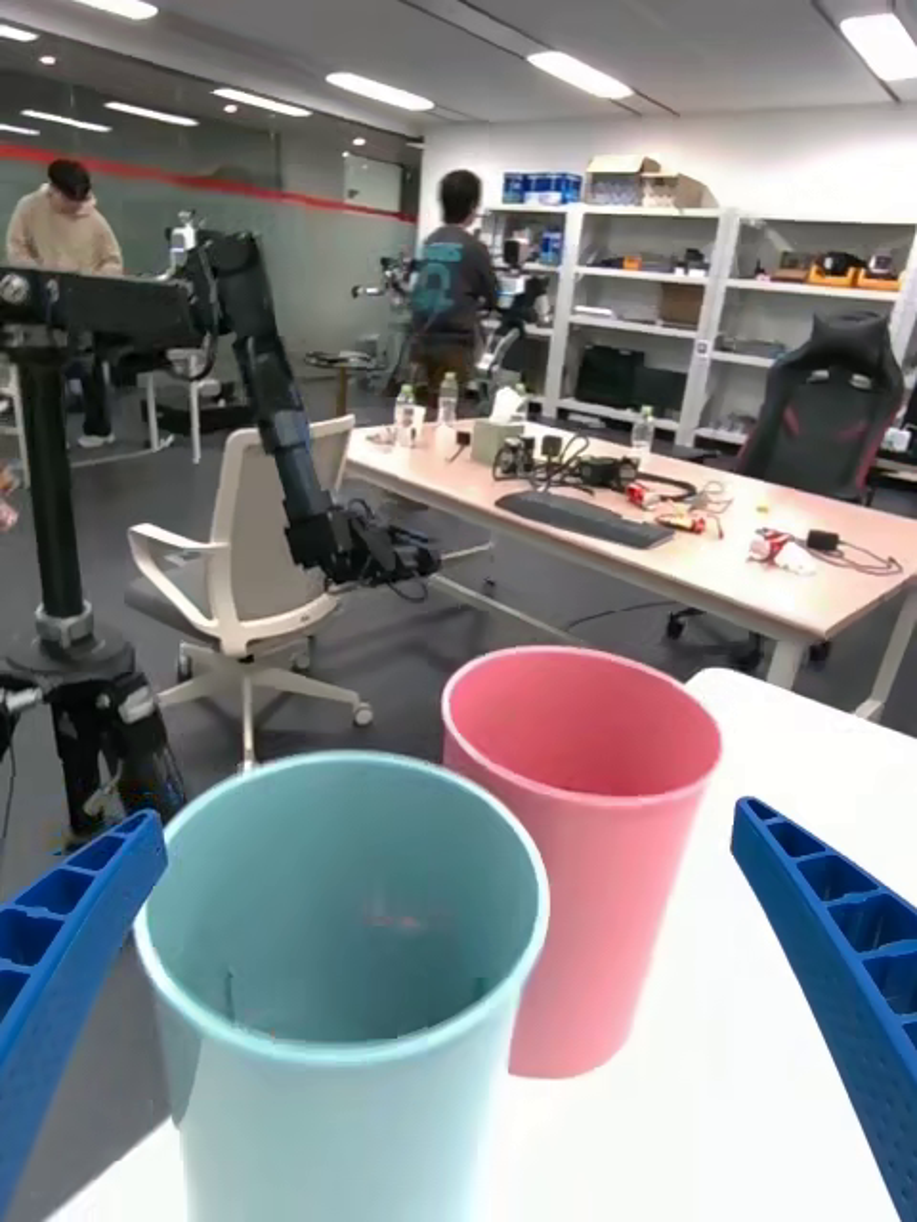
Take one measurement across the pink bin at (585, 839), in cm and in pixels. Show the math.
Physical size ≈ 22.4 cm
Edge pixels: (559, 647), (636, 1000)
Size in pixels = √((636 - 559)² + (1000 - 647)²) = 361 px
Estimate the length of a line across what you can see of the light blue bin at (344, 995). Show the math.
Physical size ≈ 13.0 cm
Edge pixels: (151, 987), (526, 987)
Size in pixels = 526 - 151 = 375 px
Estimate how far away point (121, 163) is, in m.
6.149
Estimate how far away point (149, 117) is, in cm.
619.0
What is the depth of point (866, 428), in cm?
265.3
